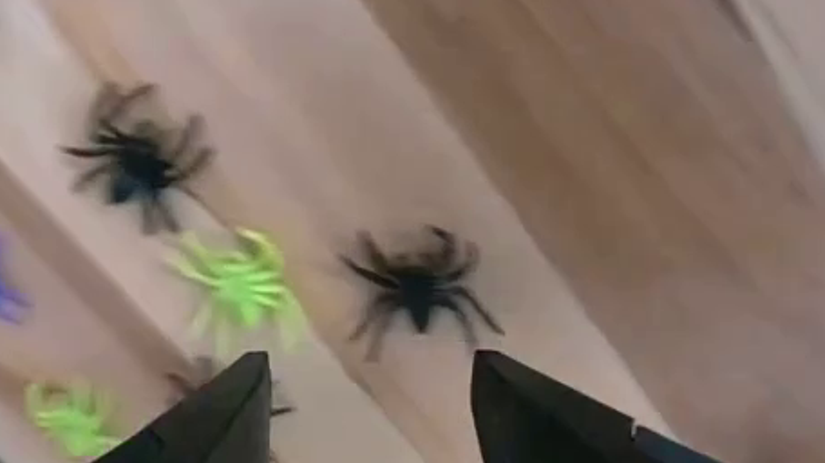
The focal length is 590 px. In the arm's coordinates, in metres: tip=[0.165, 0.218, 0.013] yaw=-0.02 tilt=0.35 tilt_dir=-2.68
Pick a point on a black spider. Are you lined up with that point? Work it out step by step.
Black spider: pixel (417, 283)
Going straight down, the gripper lands at: (406, 309)
Error right in the image ≈ 0.002 m
Error up in the image ≈ 0.007 m
Image right, in the arm's axes = (cos(yaw), sin(yaw)) = (cos(-0.02), sin(-0.02)) = (1.000, -0.020)
Image up, in the arm's axes = (-sin(yaw), cos(yaw)) = (0.020, 1.000)
Move = error right × image right + error up × image up = 0.002 × (1.000, -0.020) + 0.007 × (0.020, 1.000) = (0.002, 0.007) m
Target = tip + move = (0.165, 0.218) + (0.002, 0.007) = (0.167, 0.225) m
Length of the move = √(0.002² + 0.007²) = 0.007 m
Lined up (within 0.02 m)? 0.007 < 0.02, so yes
